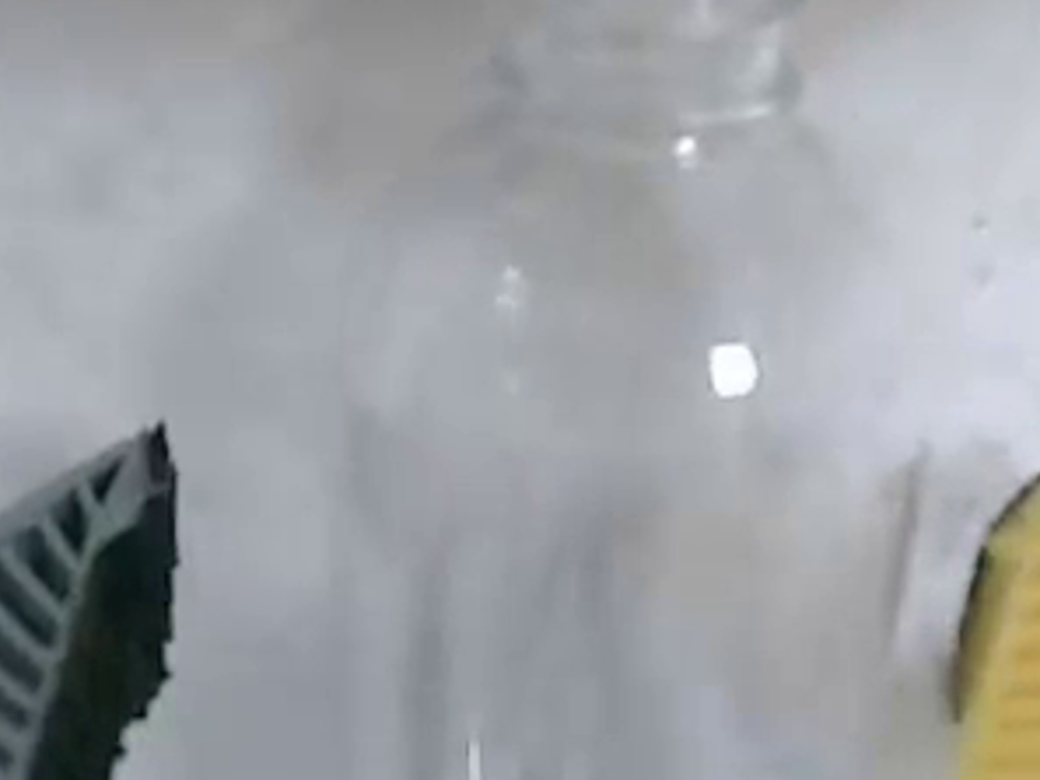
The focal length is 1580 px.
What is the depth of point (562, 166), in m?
0.129
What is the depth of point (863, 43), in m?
0.130
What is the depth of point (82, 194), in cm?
13.2
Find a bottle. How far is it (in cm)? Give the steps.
Location: (618, 543)
Edges: (355, 473), (880, 473)
Apparent span = 880 − 355 = 525 px
Actual span ≈ 4.7 cm
Distance from the camera = focal length × actual span ÷ apparent span = 1580 × 4.7 ÷ 525 = 14.1 cm
